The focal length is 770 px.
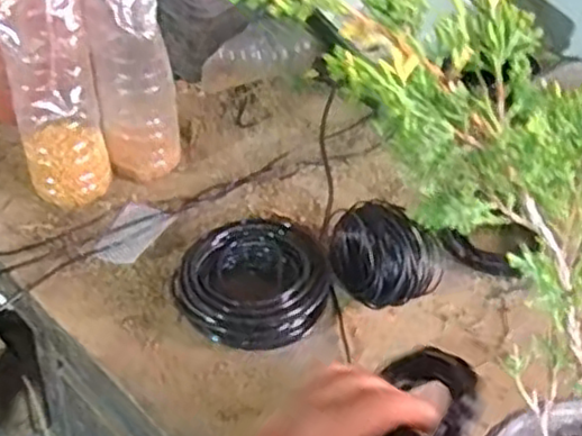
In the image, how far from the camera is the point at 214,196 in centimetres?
62.1

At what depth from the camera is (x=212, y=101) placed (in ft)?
2.381

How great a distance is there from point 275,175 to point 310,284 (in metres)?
0.154

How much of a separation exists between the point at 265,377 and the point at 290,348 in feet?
0.087

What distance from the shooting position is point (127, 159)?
2.081 ft

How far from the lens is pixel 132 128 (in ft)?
2.104

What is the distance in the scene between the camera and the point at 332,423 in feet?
1.227

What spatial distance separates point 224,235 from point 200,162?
5.67 inches

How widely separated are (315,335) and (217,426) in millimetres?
91

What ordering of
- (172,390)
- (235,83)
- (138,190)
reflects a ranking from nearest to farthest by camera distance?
1. (172,390)
2. (138,190)
3. (235,83)

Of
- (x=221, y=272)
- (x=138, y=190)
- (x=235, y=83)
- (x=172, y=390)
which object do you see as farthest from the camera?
(x=235, y=83)

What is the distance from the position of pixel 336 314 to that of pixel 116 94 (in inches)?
9.96

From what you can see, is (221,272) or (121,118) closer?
(221,272)

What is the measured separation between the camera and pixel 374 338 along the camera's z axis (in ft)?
1.709

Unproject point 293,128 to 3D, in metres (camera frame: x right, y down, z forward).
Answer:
(0.003, -0.082, 0.711)

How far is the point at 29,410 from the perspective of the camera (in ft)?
2.114

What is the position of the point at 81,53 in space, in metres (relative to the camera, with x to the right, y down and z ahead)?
(-0.151, -0.119, 0.569)

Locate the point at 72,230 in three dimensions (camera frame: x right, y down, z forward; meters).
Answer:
(-0.161, 0.010, 0.582)

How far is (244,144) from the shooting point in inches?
27.20

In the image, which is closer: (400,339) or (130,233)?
(400,339)

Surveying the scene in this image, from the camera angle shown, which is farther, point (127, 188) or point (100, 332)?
point (127, 188)

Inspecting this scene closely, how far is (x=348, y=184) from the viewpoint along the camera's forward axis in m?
0.650

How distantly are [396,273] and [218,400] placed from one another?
14.0 cm
